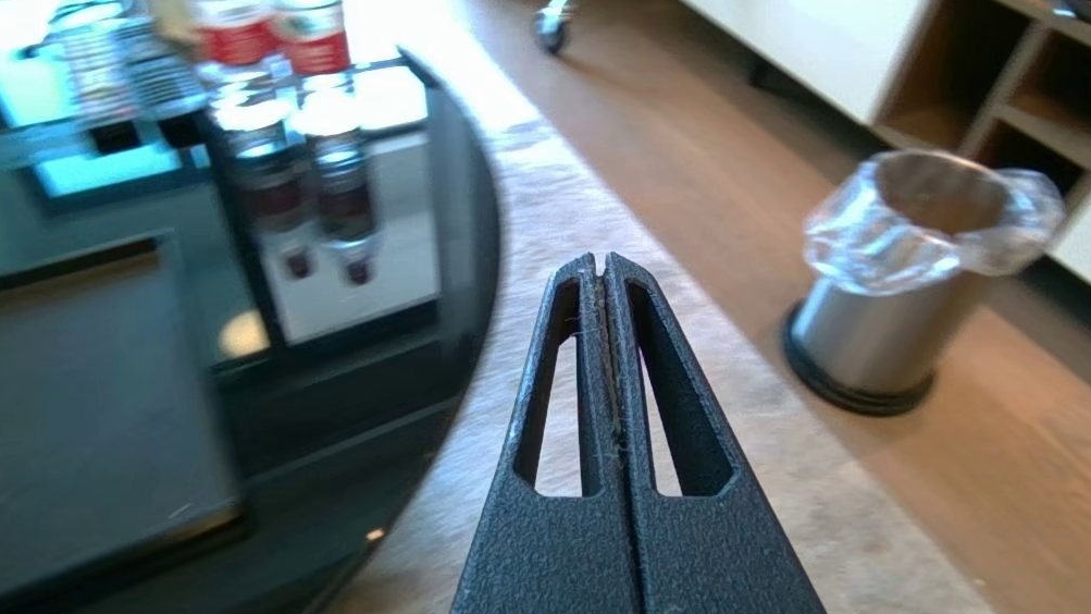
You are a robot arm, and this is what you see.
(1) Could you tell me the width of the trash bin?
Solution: 23.0 centimetres
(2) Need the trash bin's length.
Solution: 36.9 centimetres
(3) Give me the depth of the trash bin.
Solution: 79.2 centimetres
